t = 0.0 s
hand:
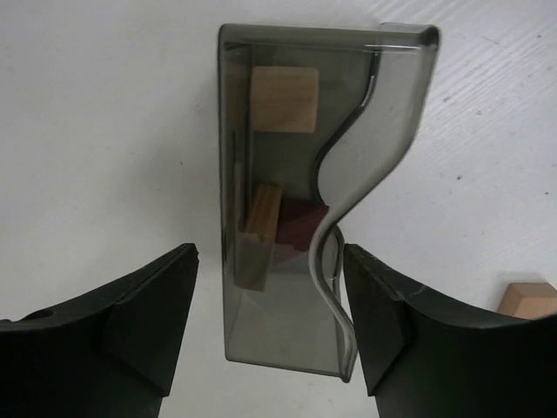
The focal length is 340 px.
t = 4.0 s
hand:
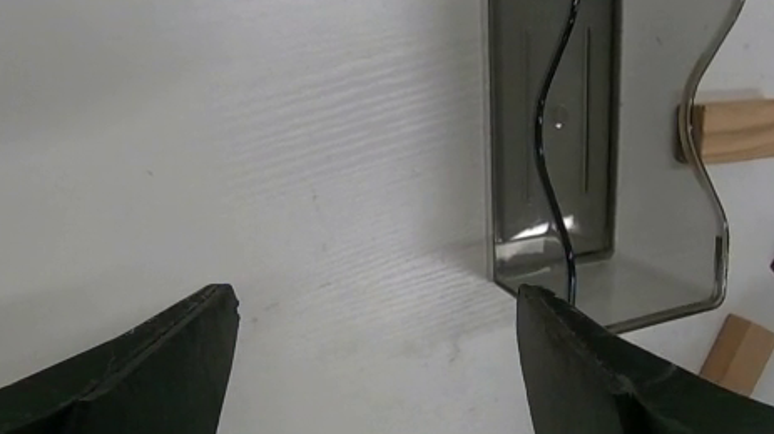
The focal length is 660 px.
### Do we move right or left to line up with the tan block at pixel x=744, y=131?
Right!

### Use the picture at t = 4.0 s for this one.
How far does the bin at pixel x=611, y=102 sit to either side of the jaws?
107 mm right, roughly.

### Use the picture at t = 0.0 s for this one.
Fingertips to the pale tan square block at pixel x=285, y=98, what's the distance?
Approximately 68 mm.

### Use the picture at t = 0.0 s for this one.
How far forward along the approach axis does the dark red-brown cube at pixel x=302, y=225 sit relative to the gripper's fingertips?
Around 39 mm to go.

